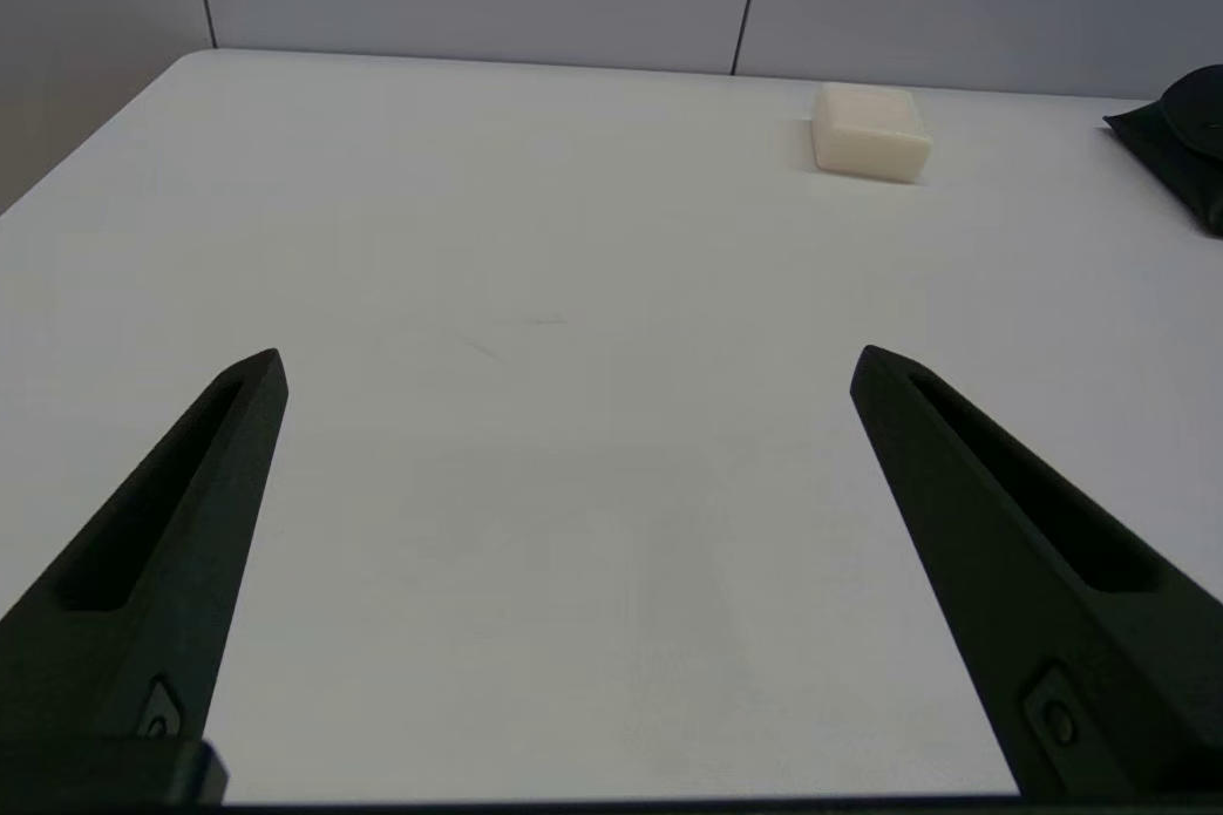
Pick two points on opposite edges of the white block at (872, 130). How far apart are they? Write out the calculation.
Actual span ~ 6.8 cm
Edge pixels: (811, 123), (930, 138)
Apparent span = sqrt((930 - 811)**2 + (138 - 123)**2) = 120 px
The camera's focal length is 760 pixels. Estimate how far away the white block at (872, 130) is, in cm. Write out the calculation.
Distance = focal length * actual span / apparent span = 760 * 6.8 / 120 = 43.1 cm
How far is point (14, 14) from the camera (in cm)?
57.4
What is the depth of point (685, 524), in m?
0.250
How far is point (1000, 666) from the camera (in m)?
0.085
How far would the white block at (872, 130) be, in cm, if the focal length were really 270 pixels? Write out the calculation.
Distance = focal length * actual span / apparent span = 270 * 6.8 / 120 = 15.3 cm
